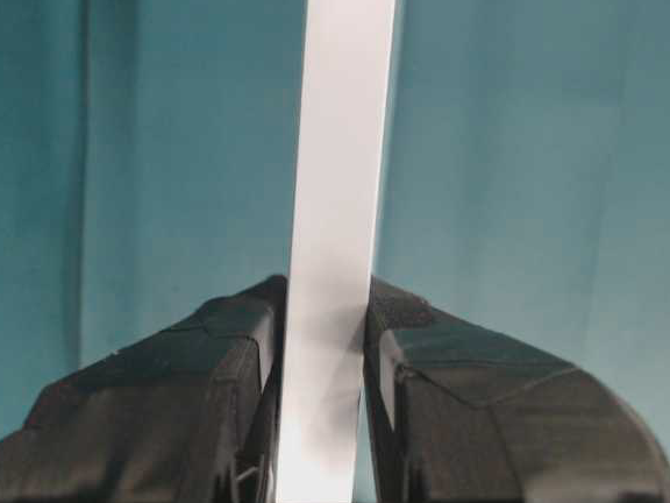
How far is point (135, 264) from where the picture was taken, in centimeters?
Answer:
I'd say 48.7 centimeters.
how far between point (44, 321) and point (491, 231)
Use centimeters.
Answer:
Somewhere around 30.4 centimeters.
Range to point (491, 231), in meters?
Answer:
The depth is 0.491 meters.
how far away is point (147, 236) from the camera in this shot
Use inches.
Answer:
It's about 19.1 inches away.
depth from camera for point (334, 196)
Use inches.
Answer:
It's about 5.1 inches away.
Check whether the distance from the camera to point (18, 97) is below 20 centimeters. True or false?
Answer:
false
